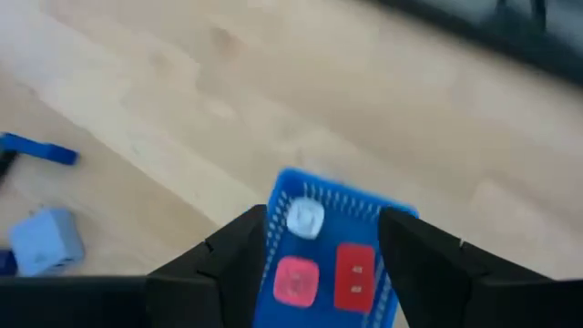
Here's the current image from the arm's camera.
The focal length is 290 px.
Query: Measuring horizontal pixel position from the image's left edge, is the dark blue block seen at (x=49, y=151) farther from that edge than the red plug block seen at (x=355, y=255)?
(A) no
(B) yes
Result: A
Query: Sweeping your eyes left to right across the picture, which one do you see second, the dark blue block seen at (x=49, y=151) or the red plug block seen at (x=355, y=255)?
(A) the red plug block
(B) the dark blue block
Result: A
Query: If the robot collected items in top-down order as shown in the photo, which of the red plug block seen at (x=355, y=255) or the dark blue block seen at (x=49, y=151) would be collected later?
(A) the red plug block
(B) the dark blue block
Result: A
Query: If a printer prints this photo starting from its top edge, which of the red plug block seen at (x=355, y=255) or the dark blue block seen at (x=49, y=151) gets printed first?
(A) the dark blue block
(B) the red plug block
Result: A
